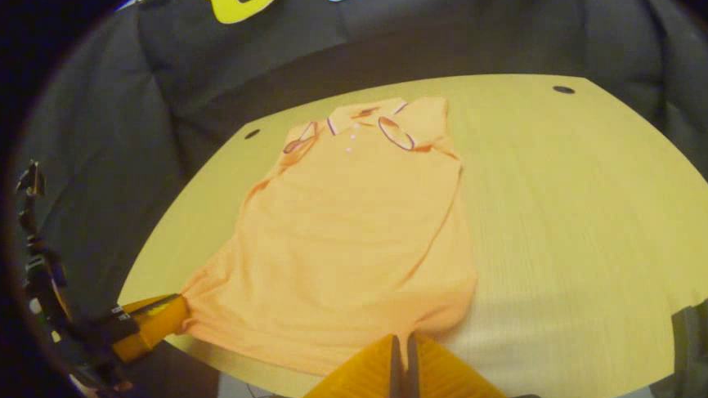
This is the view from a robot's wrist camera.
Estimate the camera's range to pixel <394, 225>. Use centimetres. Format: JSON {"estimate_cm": 26.5}
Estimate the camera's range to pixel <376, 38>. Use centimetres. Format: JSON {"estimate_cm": 58.2}
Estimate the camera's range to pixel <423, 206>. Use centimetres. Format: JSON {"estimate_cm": 27.2}
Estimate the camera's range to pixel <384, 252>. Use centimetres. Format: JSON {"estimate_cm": 24.3}
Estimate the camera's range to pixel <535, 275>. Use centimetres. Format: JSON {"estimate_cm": 17.0}
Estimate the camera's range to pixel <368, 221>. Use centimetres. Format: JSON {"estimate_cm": 28.3}
